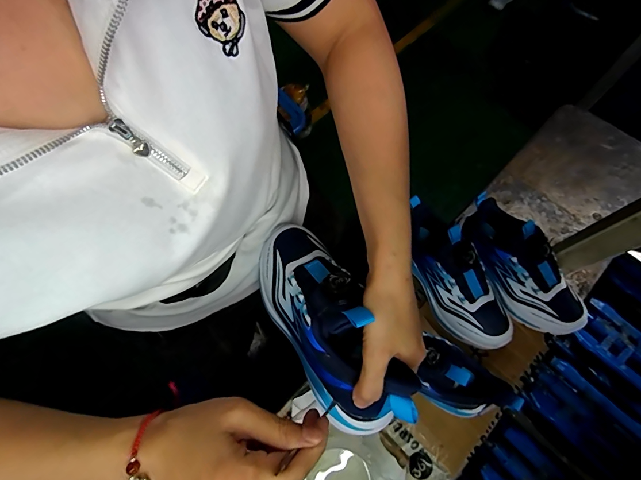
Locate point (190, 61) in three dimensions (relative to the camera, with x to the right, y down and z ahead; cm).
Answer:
(-6.9, -9.6, 18.0)

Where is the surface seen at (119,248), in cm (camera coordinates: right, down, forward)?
(-11.0, 0.4, 18.5)

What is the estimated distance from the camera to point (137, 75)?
17.0 cm

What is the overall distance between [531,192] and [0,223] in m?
0.730

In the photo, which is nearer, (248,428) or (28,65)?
(28,65)

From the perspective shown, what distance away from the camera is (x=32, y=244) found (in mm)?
159

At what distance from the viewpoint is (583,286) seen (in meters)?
0.572

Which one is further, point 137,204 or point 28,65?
point 137,204

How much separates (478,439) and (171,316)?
44.7 centimetres

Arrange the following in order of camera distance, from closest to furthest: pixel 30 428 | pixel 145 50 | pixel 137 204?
pixel 145 50
pixel 137 204
pixel 30 428

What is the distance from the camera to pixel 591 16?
54.02 inches

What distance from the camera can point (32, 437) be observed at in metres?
0.231

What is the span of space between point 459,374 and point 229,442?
0.294 metres

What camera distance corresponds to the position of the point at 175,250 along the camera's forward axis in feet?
0.679

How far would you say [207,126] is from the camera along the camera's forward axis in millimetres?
196

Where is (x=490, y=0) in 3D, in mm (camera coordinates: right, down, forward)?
(1014, -1428, 2014)

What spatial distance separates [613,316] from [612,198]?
0.720ft

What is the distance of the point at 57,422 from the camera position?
24.4cm

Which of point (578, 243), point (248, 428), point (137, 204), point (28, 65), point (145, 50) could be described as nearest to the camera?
point (28, 65)

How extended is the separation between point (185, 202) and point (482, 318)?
0.443 metres

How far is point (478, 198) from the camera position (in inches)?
19.46

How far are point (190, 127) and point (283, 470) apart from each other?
211 millimetres

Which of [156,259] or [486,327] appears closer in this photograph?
[156,259]
